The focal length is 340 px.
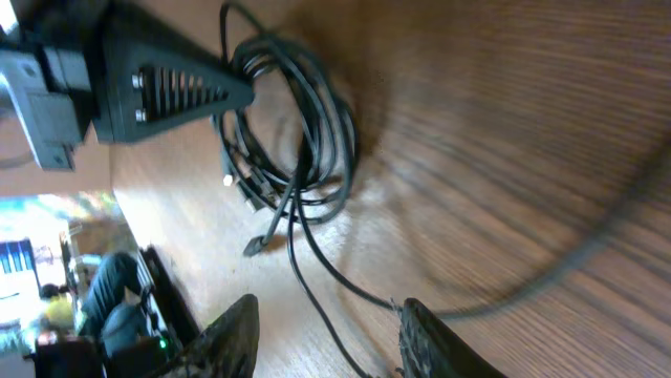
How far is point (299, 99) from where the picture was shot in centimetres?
21.0

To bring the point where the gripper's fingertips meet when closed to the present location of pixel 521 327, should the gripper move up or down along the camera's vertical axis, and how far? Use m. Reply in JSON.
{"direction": "down", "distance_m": 0.019}

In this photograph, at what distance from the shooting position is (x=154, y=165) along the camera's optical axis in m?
0.504

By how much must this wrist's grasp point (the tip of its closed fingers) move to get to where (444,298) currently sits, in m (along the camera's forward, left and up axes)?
(0.062, -0.052, -0.016)

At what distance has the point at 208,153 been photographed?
1.143 feet

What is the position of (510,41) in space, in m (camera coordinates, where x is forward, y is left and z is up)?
(0.125, -0.066, 0.054)

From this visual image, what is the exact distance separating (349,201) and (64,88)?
0.477 feet

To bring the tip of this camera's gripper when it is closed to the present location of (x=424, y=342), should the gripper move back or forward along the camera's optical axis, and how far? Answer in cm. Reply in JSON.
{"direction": "back", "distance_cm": 2.3}

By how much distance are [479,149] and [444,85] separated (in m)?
0.032

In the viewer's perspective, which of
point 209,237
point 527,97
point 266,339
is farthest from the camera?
point 209,237

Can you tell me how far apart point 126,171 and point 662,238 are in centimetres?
75.8

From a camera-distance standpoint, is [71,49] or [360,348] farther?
[360,348]

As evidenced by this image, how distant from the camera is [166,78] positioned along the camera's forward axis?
0.190 m

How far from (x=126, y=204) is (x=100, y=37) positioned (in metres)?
0.634

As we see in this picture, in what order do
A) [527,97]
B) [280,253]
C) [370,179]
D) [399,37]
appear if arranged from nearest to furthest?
[527,97] → [399,37] → [370,179] → [280,253]

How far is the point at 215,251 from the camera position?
0.358 m

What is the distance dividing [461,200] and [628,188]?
0.181ft

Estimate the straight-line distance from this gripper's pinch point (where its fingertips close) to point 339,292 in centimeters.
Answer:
12.2

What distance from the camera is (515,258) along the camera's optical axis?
13.1 centimetres

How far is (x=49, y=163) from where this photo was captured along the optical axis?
0.164 meters

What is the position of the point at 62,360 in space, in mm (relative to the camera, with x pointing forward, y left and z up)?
(340, 273, -174)

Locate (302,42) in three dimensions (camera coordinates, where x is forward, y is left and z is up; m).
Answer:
(0.216, 0.019, 0.092)

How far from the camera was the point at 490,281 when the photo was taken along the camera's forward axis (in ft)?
0.457

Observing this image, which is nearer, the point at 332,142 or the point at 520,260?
the point at 520,260

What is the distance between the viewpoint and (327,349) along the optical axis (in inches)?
8.92

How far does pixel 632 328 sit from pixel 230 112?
0.287 m

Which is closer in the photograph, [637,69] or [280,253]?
[637,69]
